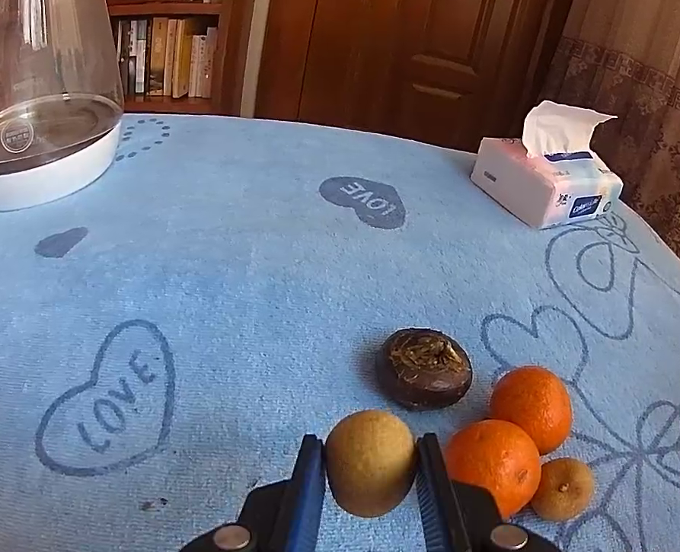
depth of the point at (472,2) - 112.4 cm
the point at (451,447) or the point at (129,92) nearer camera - the point at (451,447)
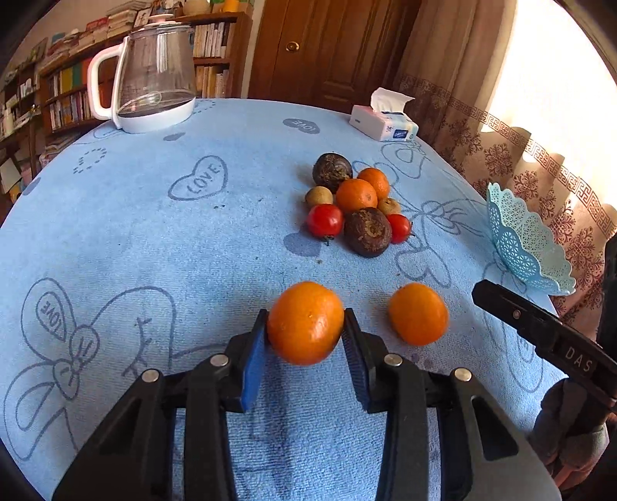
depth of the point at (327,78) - 107.8 cm
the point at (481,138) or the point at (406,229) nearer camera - the point at (406,229)
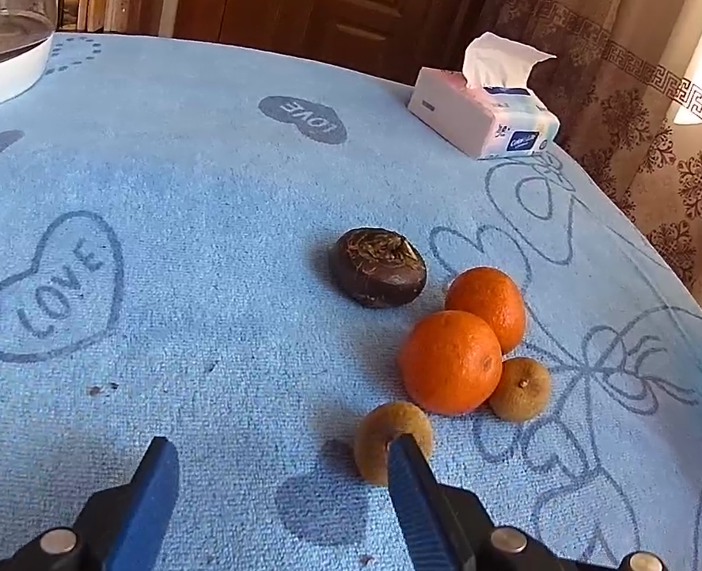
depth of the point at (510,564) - 7.0 cm
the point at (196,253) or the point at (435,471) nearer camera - the point at (435,471)
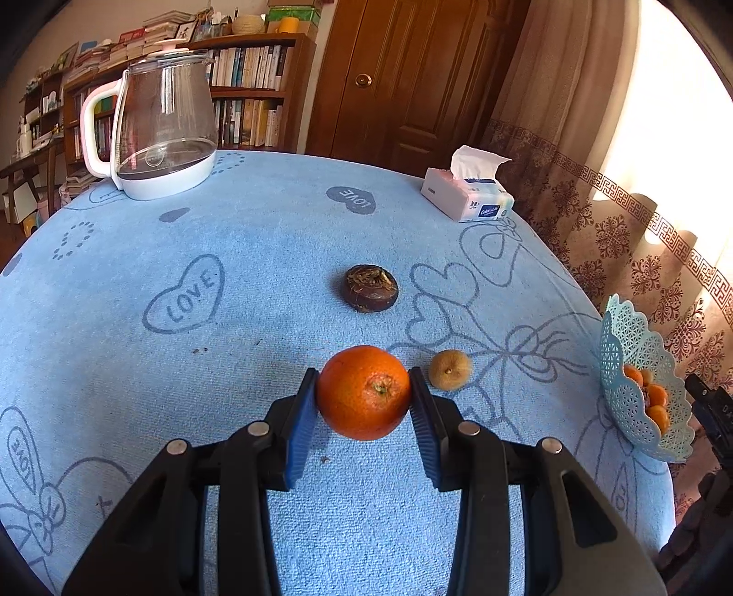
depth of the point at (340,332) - 19.0 cm
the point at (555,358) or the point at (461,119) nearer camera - the point at (555,358)
